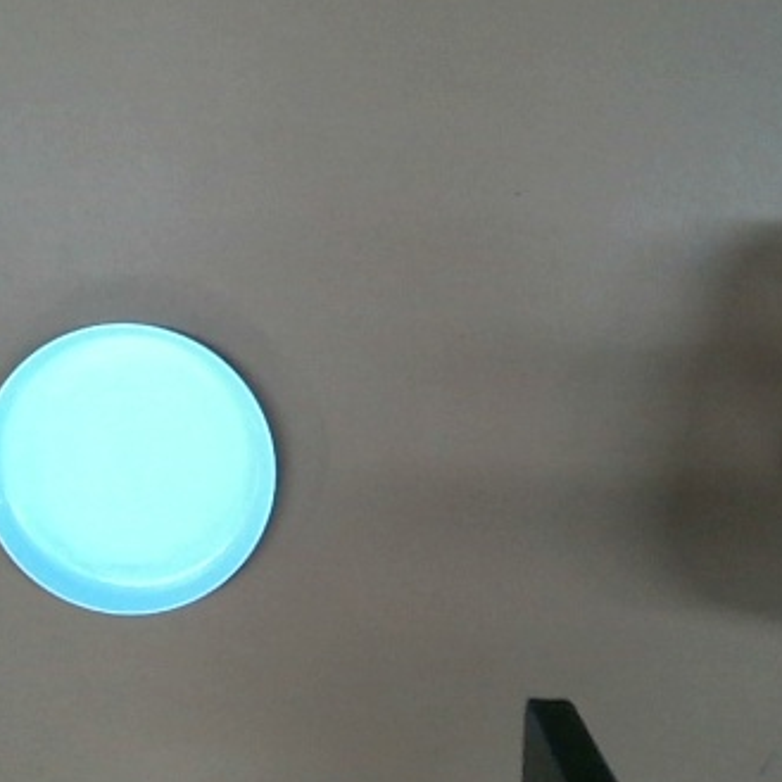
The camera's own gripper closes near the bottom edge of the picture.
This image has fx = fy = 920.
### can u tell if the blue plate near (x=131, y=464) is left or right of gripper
Left.

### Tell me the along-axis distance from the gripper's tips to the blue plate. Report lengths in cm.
About 42.3 centimetres.

